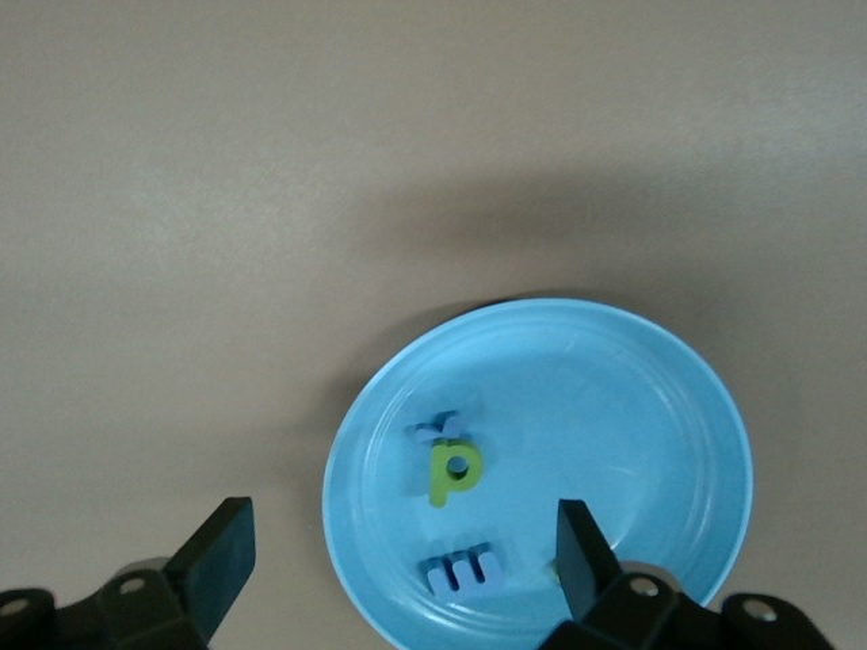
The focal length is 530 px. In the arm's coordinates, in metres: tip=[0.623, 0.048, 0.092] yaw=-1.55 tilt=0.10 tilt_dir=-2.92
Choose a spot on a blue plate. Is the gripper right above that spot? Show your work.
Blue plate: at (585, 402)
Spot straight below the gripper: (412, 424)
Error right in the picture ≈ 0.085 m
Error up in the picture ≈ 0.007 m
Picture right, in the arm's axes = (cos(yaw), sin(yaw)) = (cos(-1.55), sin(-1.55)) = (0.021, -1.000)
Picture up, in the arm's axes = (-sin(yaw), cos(yaw)) = (1.000, 0.021)
Move = error right × picture right + error up × picture up = 0.085 × (0.021, -1.000) + 0.007 × (1.000, 0.021) = (0.009, -0.085) m
Goal = tip + move = (0.623, 0.048) + (0.009, -0.085) = (0.632, -0.037) m
Distance to move = √(0.009² + (-0.085)²) = 0.085 m
Lined up (within 0.02 m)? 0.085 ≥ 0.02, so no
